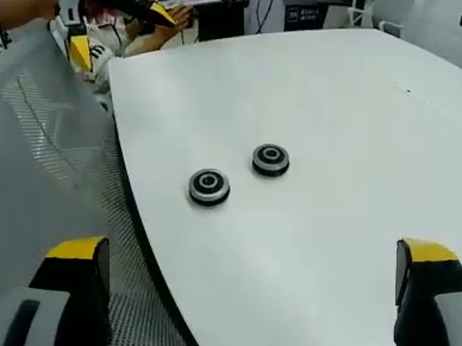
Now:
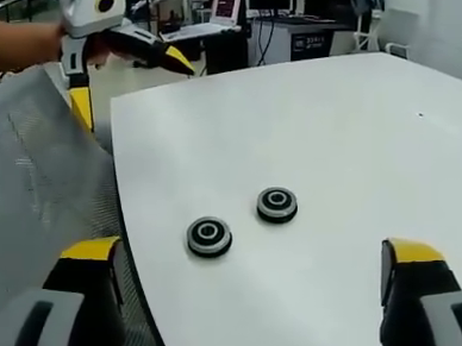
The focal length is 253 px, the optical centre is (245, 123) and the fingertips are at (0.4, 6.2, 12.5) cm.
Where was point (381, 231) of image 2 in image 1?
[374, 203]
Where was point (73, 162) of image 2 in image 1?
[78, 122]
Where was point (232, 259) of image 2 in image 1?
[230, 209]
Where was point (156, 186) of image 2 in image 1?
[157, 137]
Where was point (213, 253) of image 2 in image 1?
[212, 201]
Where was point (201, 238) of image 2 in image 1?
[202, 187]
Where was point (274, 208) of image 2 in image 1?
[268, 162]
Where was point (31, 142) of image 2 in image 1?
[40, 102]
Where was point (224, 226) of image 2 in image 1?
[223, 177]
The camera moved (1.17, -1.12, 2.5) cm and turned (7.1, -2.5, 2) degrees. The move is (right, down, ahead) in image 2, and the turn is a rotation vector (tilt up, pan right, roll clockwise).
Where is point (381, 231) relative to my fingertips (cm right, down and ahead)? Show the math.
Same point in image 1: (374, 203)
Lens distortion: too large to triangulate
Estimated depth ≈ 22.6 cm
Right of the camera ≈ 14.7 cm
Down from the camera ≈ 11.6 cm
Offset = (right, down, depth) - fingertips = (14.7, 11.6, 22.6) - (0.4, 6.2, 12.5) = (14.3, 5.4, 10.1) cm
Would the fingertips close on that exact spot? no
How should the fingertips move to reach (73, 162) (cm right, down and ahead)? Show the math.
Same point in image 1: (78, 122)
Lens distortion: too large to triangulate
Estimated depth ≈ 25.7 cm
Right of the camera ≈ -21.3 cm
Down from the camera ≈ 4.8 cm
Offset = (right, down, depth) - fingertips = (-21.3, 4.8, 25.7) - (0.4, 6.2, 12.5) = (-21.7, -1.4, 13.2) cm
Would the fingertips close on that exact spot? no
